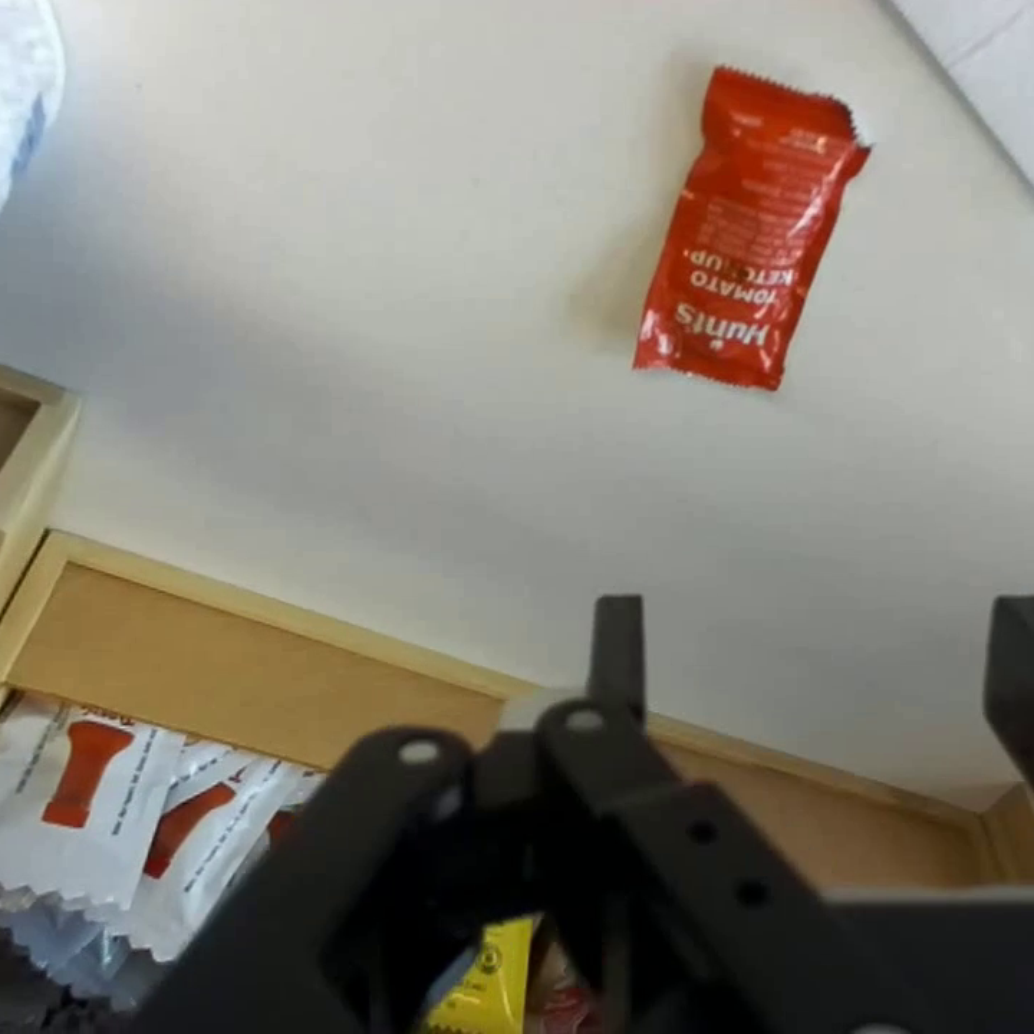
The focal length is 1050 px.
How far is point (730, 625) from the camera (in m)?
0.312
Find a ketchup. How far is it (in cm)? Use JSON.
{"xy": [753, 231], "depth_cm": 22.0}
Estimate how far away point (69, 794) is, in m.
0.233
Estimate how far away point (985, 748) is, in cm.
36.0
